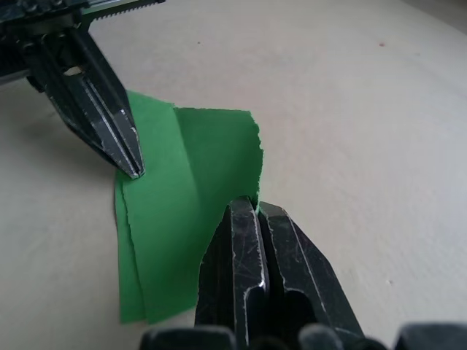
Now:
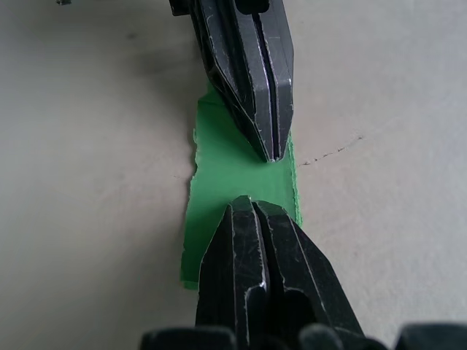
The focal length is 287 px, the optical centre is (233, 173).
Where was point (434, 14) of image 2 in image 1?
[299, 50]
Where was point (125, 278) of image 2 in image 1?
[72, 323]
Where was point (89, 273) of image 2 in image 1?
[41, 328]
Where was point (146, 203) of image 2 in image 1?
[85, 256]
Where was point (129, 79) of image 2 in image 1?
[64, 161]
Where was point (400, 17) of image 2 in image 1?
[274, 59]
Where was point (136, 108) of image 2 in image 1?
[71, 183]
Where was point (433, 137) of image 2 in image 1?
[312, 142]
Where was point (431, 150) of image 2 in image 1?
[312, 152]
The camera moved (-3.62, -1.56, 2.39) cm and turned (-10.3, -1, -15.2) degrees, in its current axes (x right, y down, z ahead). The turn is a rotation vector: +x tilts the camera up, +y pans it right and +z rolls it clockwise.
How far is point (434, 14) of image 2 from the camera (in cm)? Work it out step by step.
Same point in image 1: (299, 50)
Lens distortion: small
Without the rotation = (299, 50) rotated by (10.3, 1, 15.2) degrees = (351, 8)
Parallax in x = 351 - 434 = -83 px
Pixels from centre = 351 - 233 = 118 px
Depth = (focal length · move right - pixels from centre · move ahead) / parallax = (287 · (-3.62) - 118 · 2.39) / (-83) = (-1038.94 - 282.02) / (-83) = -1320.96 / (-83) = 15.9 cm
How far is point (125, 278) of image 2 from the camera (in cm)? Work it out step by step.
Same point in image 1: (72, 323)
Lens distortion: small
Without the rotation = (72, 323) rotated by (10.3, 1, 15.2) degrees = (63, 220)
Parallax in x = 63 - 125 = -62 px
Pixels from centre = 63 - 233 = -170 px
Depth = (focal length · move right - pixels from centre · move ahead) / parallax = (287 · (-3.62) - (-170) · 2.39) / (-62) = (-1038.94 - (-406.3)) / (-62) = -632.64 / (-62) = 10.2 cm
